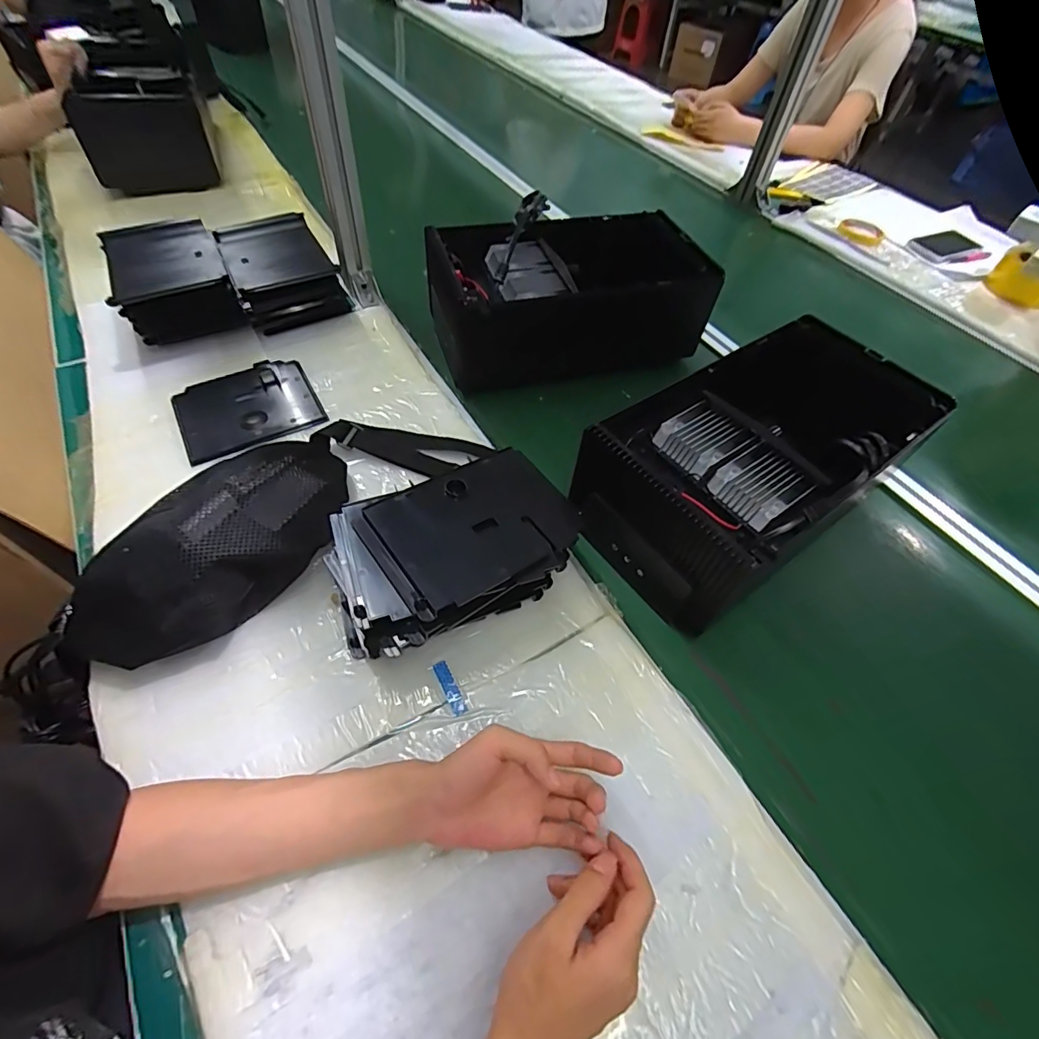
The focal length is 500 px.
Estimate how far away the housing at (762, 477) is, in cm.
53.0
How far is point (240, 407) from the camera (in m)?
0.61
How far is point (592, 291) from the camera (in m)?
0.63
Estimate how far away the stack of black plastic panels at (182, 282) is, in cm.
68.0
